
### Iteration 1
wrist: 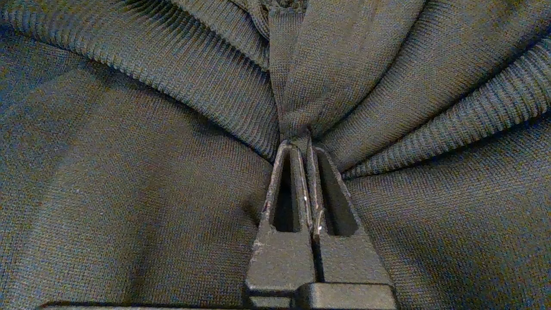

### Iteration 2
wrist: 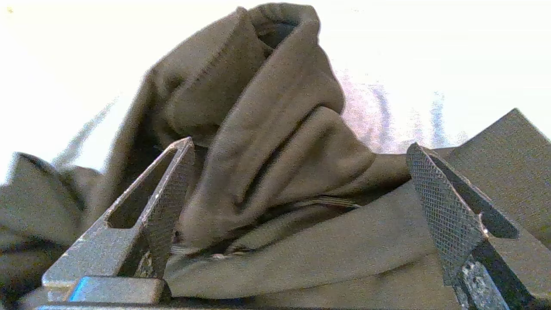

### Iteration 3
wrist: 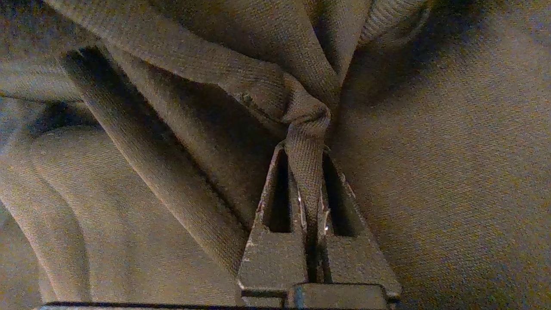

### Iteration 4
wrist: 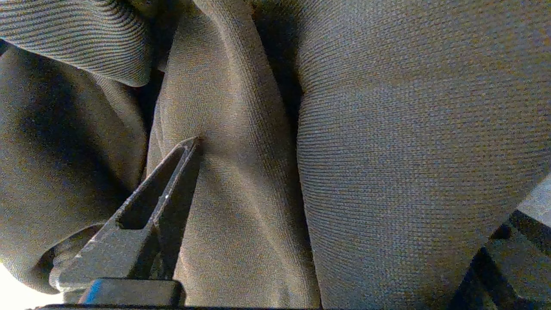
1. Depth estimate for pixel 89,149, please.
The distance between the lens and pixel 89,149 is 20.4 centimetres.
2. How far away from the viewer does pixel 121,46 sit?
From where the picture was taken, pixel 121,46 is about 11.9 centimetres away.
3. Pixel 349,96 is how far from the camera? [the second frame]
Relative to the camera, pixel 349,96 sits at a depth of 29.0 centimetres.
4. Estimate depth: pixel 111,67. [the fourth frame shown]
From the lens, pixel 111,67 is about 12.6 centimetres away.
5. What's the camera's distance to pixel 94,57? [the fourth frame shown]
The distance from the camera to pixel 94,57 is 11.9 centimetres.
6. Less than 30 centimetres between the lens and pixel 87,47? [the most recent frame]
yep
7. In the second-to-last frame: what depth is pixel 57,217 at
From the lens, pixel 57,217 is about 15.3 centimetres away.
